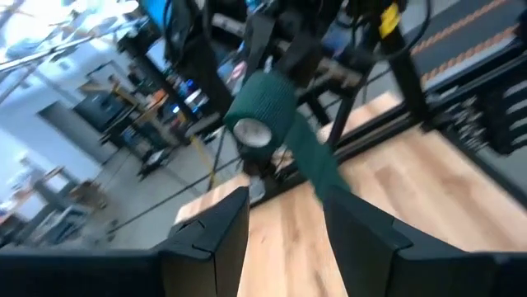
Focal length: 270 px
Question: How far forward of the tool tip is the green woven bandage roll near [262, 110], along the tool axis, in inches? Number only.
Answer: 4.0

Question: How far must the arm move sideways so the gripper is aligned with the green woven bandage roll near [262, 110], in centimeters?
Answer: 1.3 left

